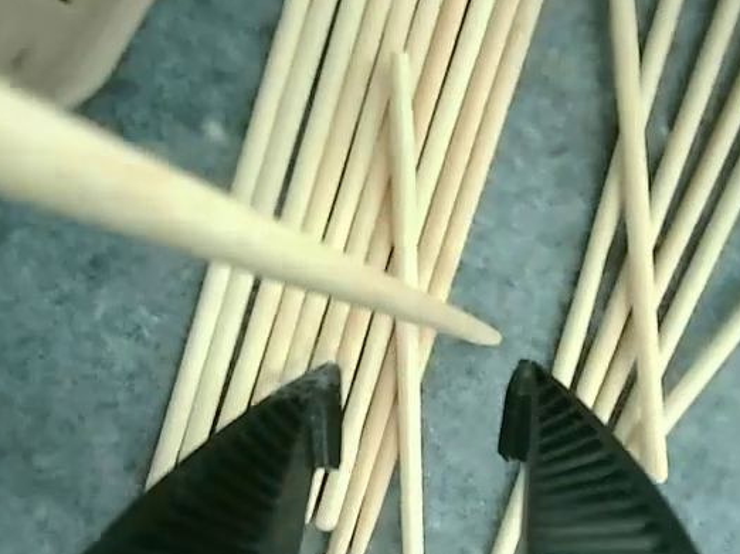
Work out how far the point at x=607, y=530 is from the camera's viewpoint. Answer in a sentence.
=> It's roughly 86 millimeters from the lens.
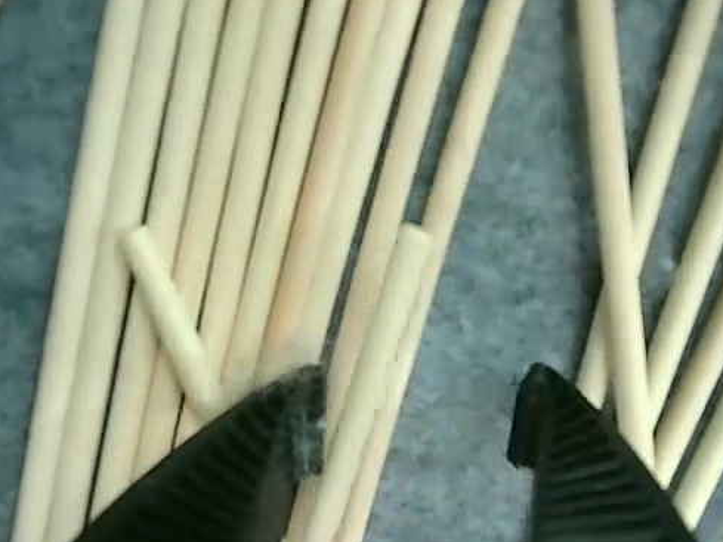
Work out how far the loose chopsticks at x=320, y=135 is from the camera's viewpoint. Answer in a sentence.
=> It's roughly 119 millimeters from the lens.
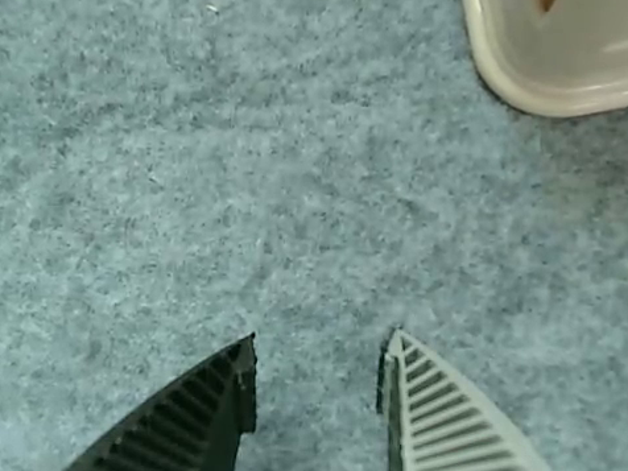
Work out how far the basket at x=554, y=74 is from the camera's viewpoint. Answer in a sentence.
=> It's roughly 119 millimeters from the lens.
